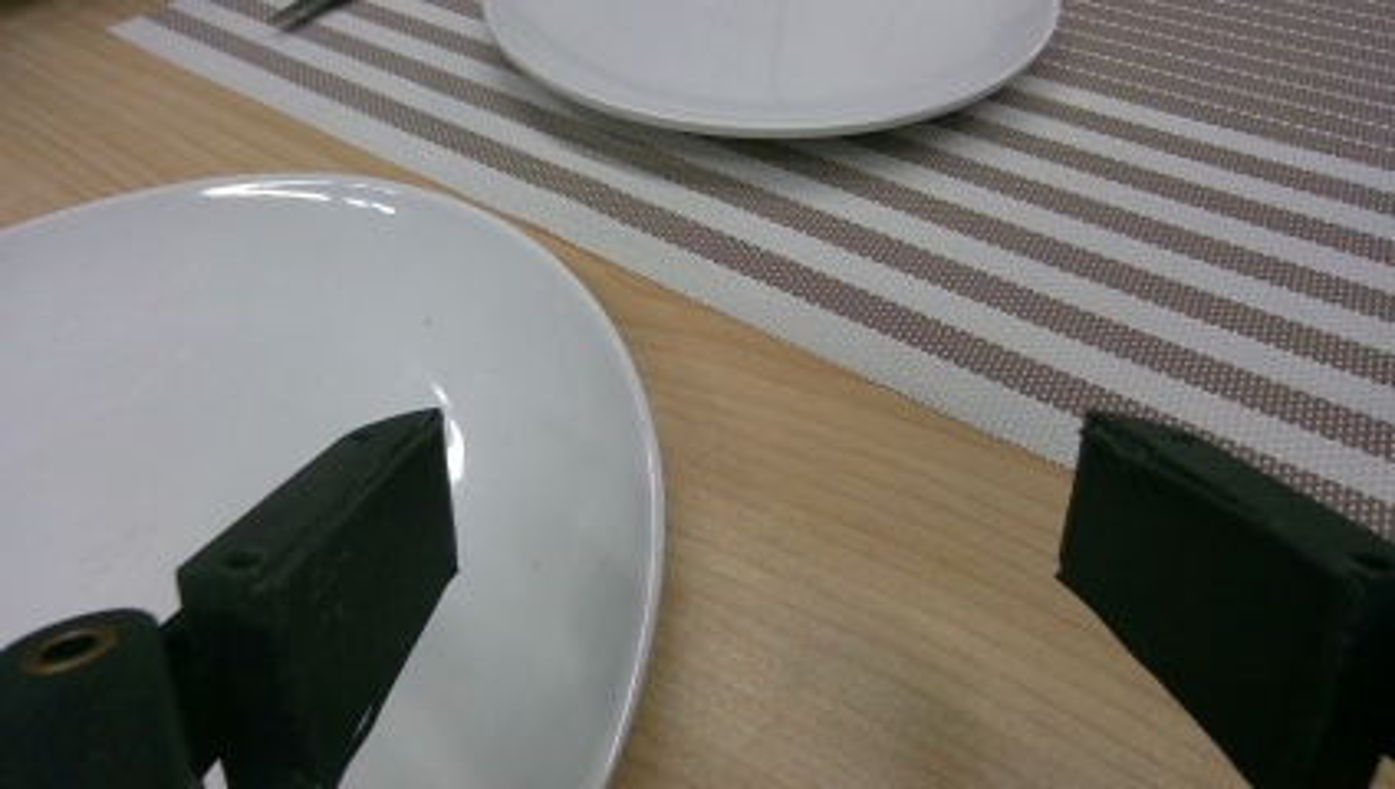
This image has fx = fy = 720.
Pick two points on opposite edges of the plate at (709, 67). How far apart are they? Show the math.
True size: about 15.1 cm
Opposite edges: (521, 69), (1024, 69)
Size in pixels = 1024 - 521 = 503 px
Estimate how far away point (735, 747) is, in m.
0.12
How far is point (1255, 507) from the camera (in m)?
0.06
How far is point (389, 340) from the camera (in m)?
0.17
